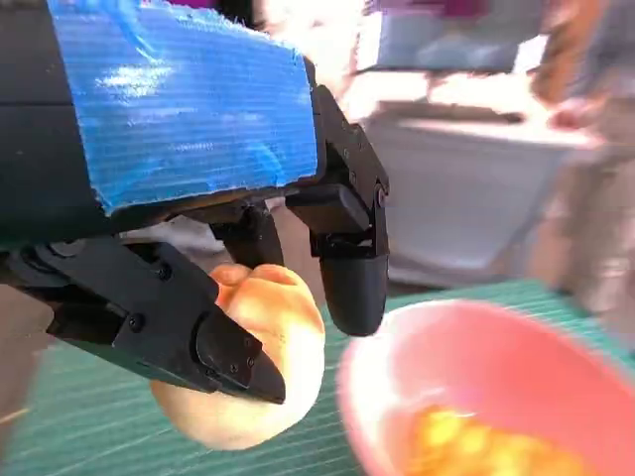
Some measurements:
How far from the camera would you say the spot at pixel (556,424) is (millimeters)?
282 millimeters, roughly.
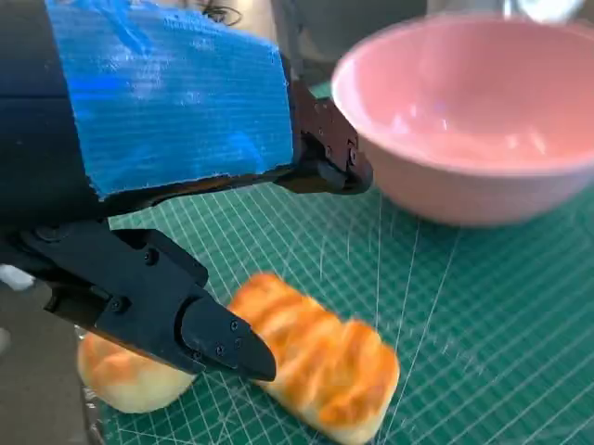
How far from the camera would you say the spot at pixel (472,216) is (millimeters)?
232 millimeters, roughly.
